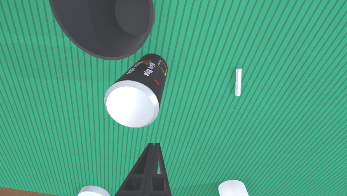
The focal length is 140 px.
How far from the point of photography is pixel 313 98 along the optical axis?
27.0 centimetres

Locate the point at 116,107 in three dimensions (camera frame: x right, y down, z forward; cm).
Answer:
(-5.4, 0.9, 13.4)

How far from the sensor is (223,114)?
0.29 meters

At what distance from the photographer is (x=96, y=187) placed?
426 millimetres

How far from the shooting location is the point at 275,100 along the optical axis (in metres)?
0.28

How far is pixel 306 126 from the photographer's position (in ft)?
0.99

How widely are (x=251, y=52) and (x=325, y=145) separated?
29.5cm

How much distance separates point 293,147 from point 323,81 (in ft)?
0.53

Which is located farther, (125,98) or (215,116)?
(215,116)

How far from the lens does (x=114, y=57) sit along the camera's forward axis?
142 mm

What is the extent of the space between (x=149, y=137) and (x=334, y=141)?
0.41 metres

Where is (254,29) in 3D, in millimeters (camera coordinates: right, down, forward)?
(123, -105, 219)

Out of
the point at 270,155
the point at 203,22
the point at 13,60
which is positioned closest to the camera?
the point at 203,22

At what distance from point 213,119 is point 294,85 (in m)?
0.16

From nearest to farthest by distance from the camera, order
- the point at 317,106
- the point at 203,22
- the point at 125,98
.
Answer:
the point at 125,98 < the point at 203,22 < the point at 317,106

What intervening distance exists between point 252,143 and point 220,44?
0.782 feet

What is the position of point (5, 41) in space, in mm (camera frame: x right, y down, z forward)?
(-284, -96, 239)

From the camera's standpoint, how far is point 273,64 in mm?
243

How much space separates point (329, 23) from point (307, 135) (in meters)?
0.22

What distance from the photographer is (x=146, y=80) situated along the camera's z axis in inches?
5.39

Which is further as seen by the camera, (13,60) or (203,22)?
(13,60)

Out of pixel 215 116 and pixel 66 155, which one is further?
pixel 66 155

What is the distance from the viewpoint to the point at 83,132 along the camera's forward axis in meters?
0.33
